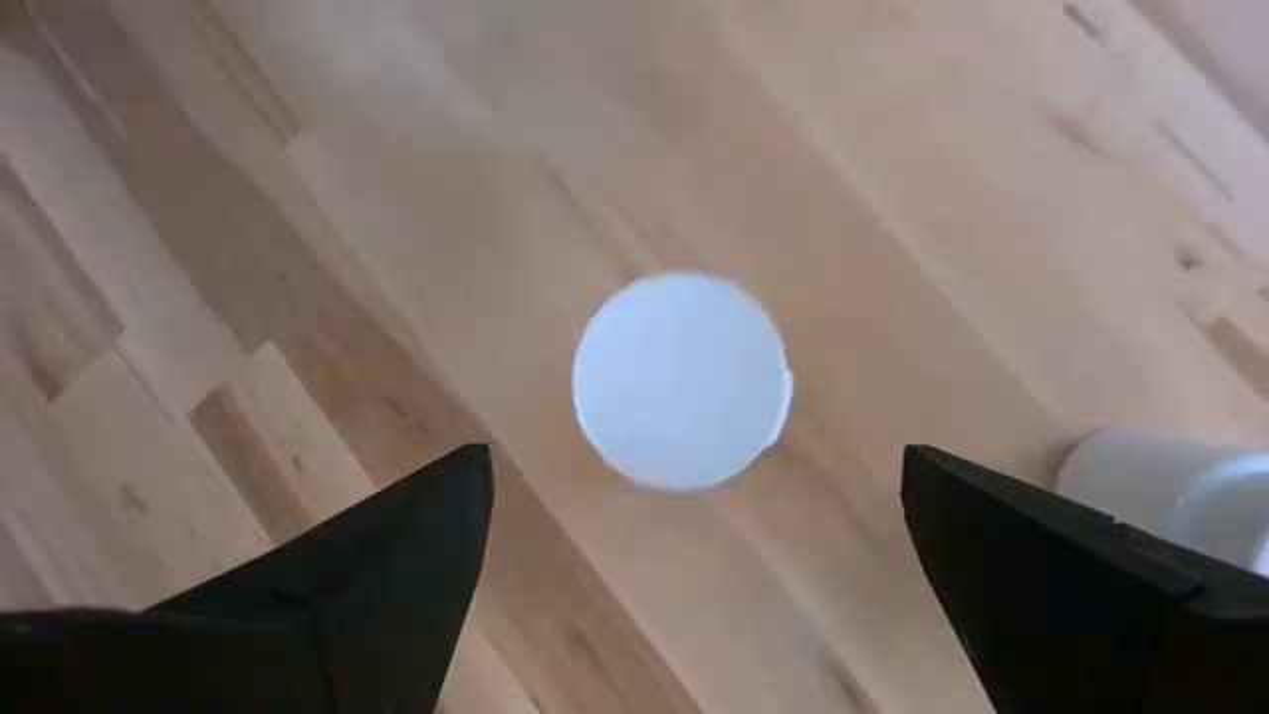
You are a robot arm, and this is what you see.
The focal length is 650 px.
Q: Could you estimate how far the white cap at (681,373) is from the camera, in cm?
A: I'd estimate 13.1cm.
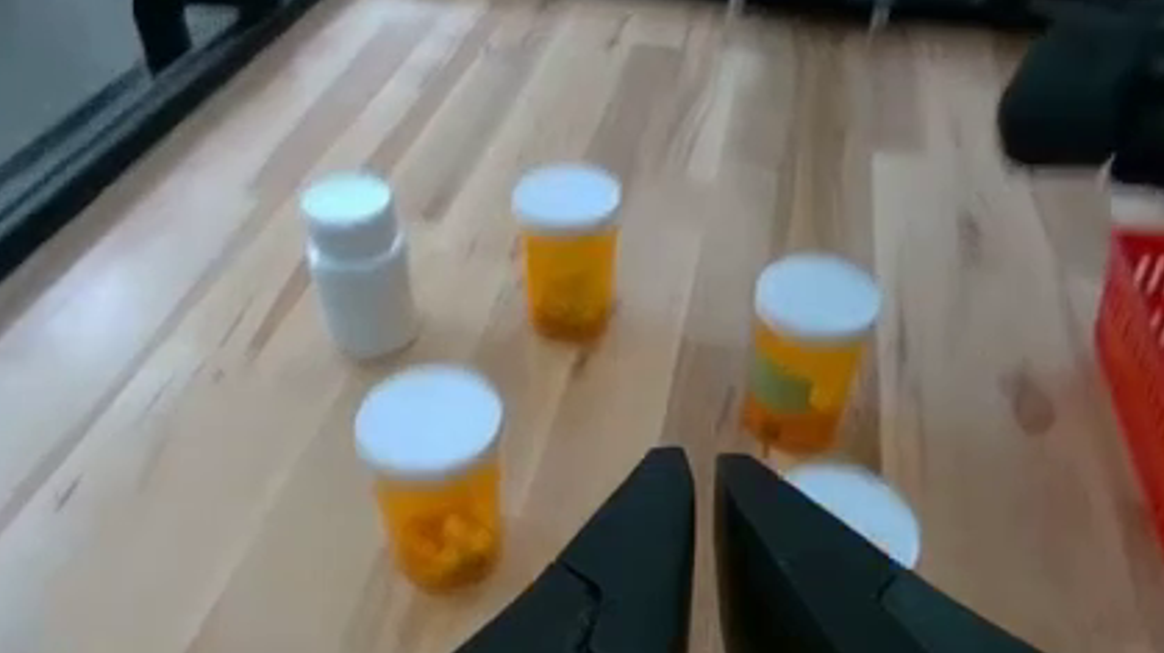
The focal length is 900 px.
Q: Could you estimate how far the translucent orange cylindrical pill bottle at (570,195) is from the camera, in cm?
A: I'd estimate 37.2cm.
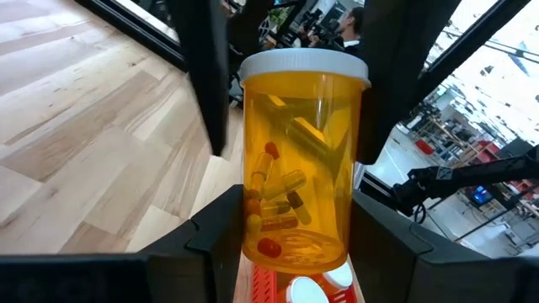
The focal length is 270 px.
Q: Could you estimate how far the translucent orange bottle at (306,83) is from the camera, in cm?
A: I'd estimate 8.0cm.
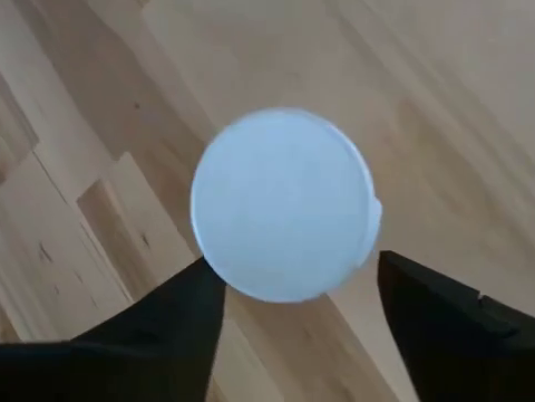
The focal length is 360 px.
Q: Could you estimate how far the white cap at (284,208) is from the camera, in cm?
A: I'd estimate 8.1cm.
